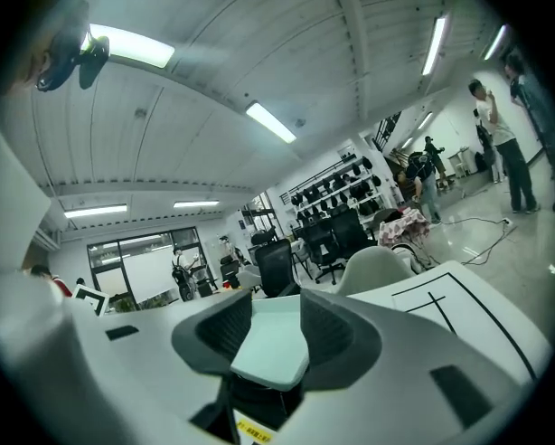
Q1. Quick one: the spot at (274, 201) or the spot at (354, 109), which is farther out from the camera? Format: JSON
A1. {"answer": "spot at (274, 201)"}

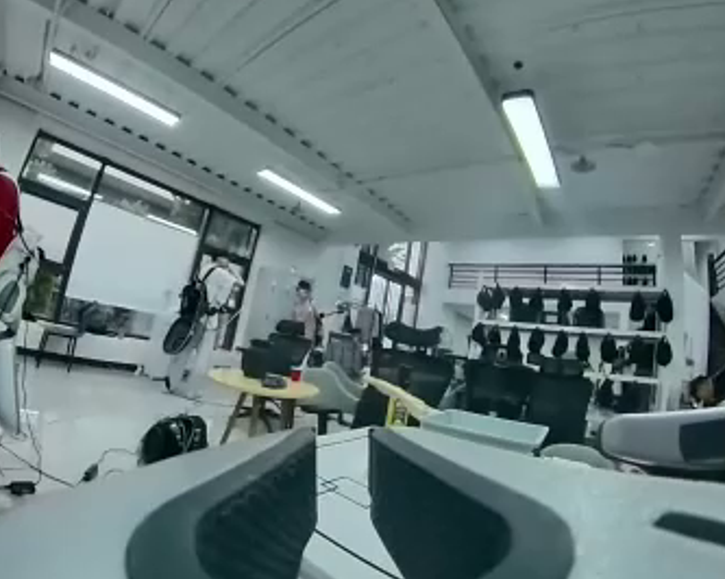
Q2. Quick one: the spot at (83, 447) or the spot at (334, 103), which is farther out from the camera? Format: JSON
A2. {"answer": "spot at (334, 103)"}

